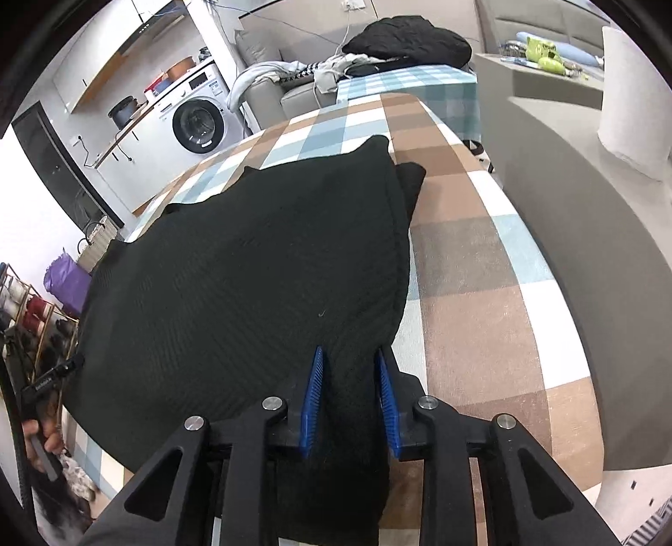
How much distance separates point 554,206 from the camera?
167 millimetres

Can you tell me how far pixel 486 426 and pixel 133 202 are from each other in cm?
324.6

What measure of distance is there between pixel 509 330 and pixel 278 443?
0.389 ft

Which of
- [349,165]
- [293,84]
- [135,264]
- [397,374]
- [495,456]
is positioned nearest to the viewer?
[495,456]

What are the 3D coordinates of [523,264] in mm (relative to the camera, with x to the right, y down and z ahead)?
(113, -7, 129)

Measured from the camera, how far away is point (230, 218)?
25.6 cm

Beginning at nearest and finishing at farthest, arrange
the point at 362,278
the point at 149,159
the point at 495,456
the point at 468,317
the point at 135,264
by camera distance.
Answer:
the point at 495,456, the point at 468,317, the point at 362,278, the point at 135,264, the point at 149,159

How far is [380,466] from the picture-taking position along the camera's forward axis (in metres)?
0.09

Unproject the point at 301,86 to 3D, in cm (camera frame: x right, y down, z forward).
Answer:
(-23.0, -120.0, 135.4)

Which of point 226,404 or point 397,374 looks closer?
point 397,374

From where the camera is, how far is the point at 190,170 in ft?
1.83

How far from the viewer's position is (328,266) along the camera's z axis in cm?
16.5

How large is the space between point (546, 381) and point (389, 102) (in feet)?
1.55

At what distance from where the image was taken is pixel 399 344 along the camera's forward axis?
0.420ft

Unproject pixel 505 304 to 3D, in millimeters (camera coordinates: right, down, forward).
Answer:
(92, 16, 120)

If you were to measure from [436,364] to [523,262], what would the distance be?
85 mm

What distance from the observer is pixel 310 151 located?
33.4 cm

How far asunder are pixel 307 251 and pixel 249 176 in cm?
19.3

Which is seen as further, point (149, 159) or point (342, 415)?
point (149, 159)

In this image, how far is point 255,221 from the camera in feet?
0.76

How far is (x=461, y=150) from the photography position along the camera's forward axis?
0.726ft

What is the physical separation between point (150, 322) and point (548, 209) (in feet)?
1.28
